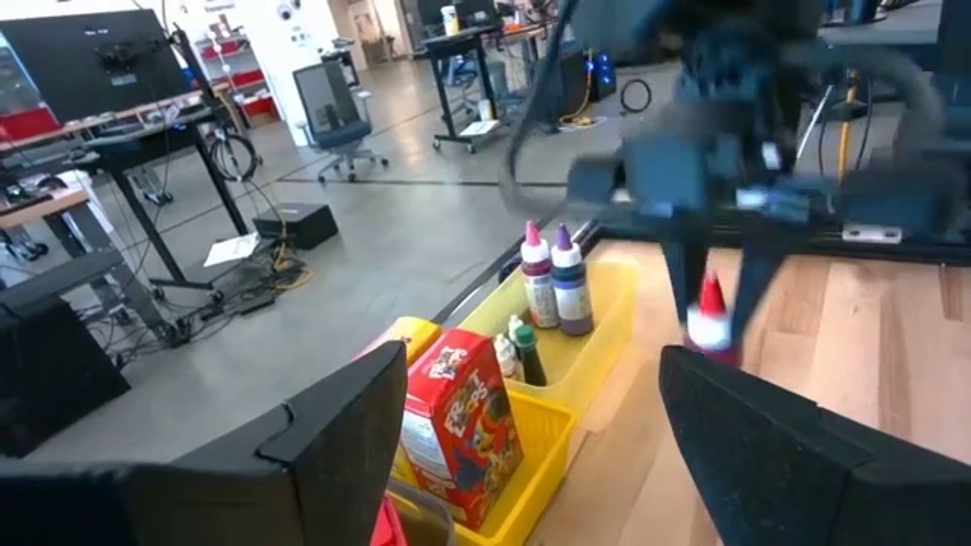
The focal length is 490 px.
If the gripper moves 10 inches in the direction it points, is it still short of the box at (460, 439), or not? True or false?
False
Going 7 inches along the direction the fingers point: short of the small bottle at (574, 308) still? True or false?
True
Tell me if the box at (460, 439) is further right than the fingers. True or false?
False
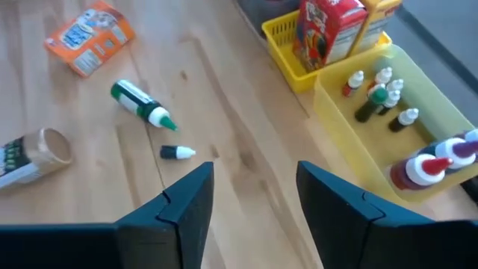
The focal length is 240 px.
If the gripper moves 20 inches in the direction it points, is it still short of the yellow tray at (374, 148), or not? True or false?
False
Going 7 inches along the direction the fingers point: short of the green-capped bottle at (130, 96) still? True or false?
True
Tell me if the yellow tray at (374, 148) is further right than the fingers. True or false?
True
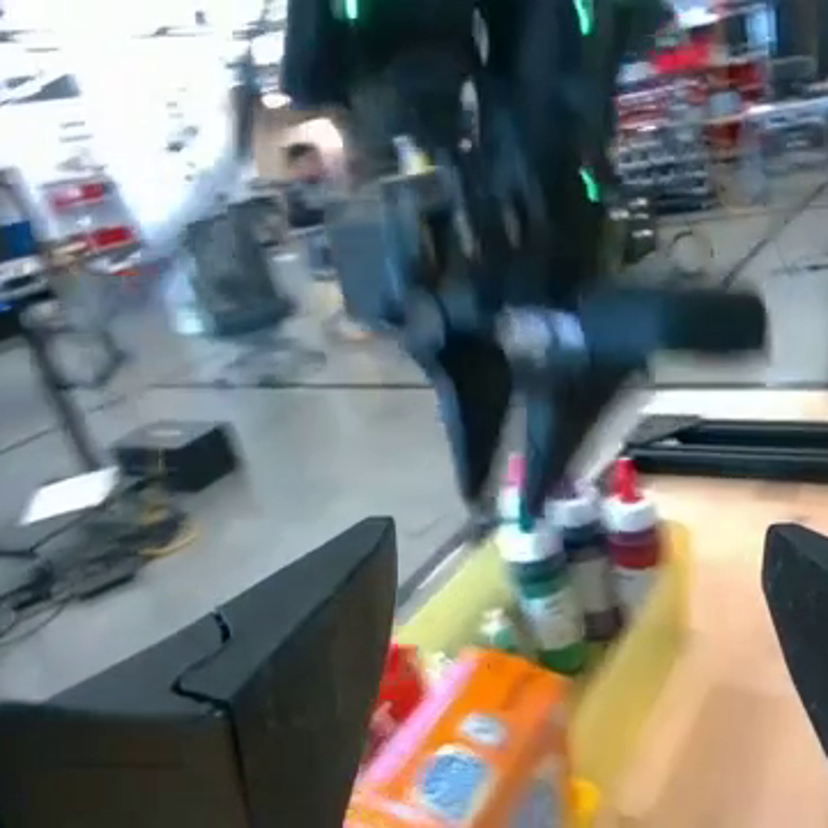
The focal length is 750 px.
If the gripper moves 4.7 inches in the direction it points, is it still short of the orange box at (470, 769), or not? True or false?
False
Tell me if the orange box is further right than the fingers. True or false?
False
